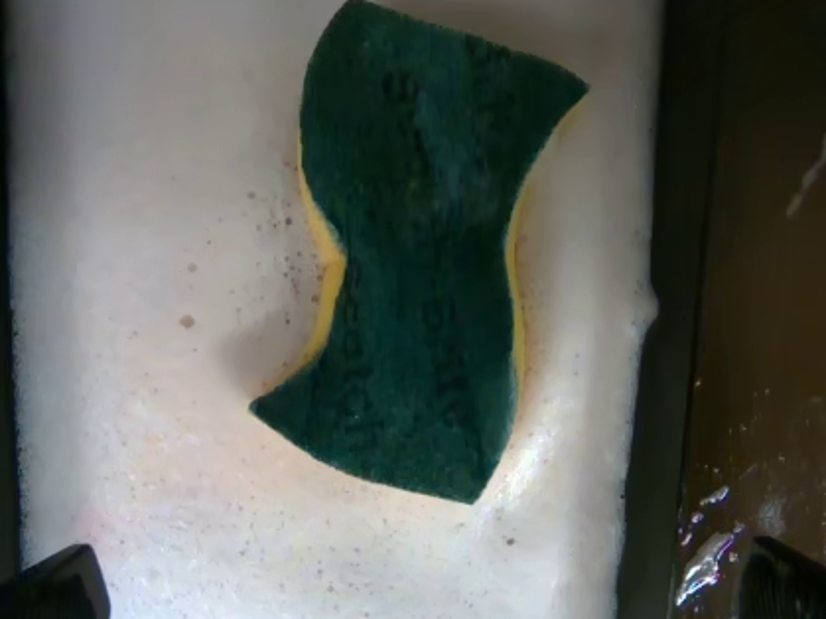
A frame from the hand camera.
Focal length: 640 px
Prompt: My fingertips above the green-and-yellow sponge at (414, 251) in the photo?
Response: no

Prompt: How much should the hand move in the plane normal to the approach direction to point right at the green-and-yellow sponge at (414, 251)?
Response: left 0.2 centimetres / up 2.3 centimetres

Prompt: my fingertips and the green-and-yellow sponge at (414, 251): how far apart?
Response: about 9.1 centimetres

